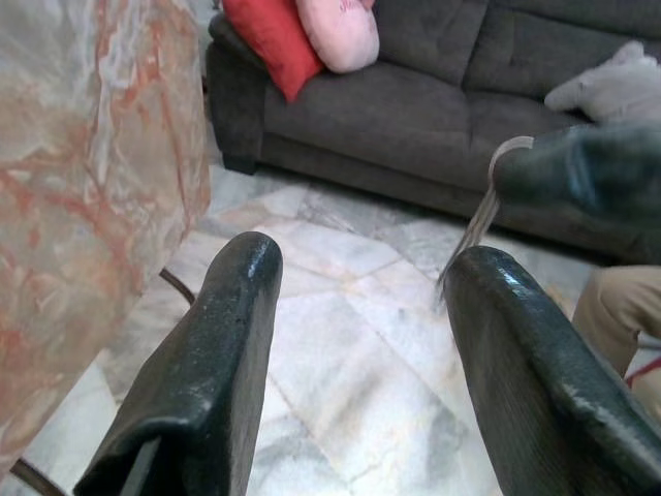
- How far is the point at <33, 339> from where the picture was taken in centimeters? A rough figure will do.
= 54
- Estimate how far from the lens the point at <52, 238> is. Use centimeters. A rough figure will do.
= 54
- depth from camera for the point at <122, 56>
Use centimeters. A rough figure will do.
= 61
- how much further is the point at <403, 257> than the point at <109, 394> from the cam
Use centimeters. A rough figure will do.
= 50
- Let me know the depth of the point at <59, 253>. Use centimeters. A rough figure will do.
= 56
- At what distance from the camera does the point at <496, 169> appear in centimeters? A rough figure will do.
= 13
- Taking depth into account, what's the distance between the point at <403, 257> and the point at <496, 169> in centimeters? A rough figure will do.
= 124
